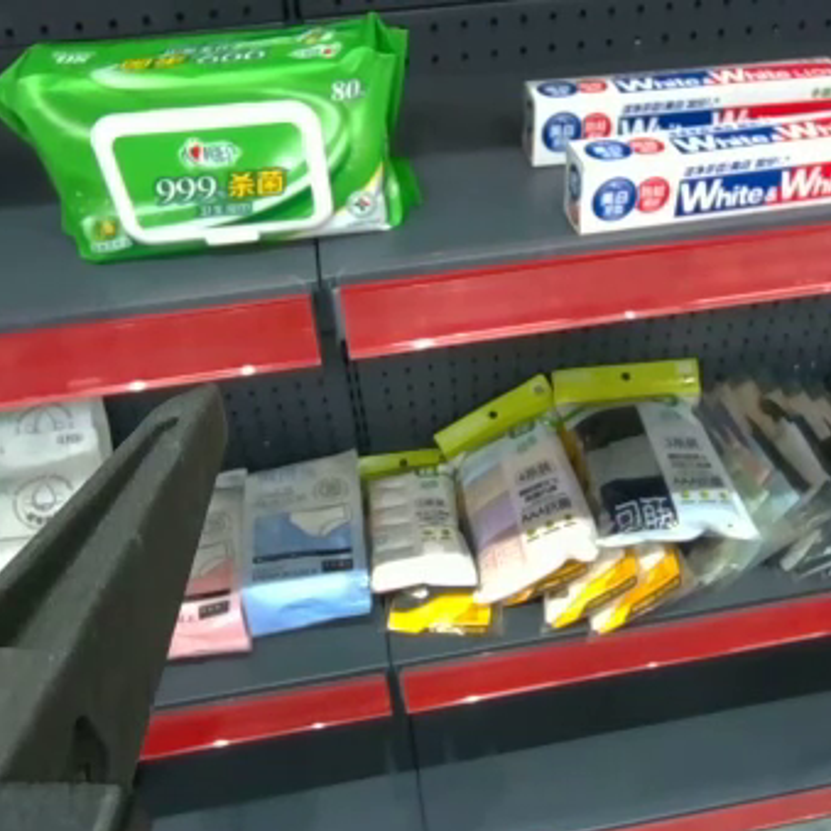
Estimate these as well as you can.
- breadth of the wet wipes pack @ x=307, y=565: 113 millimeters
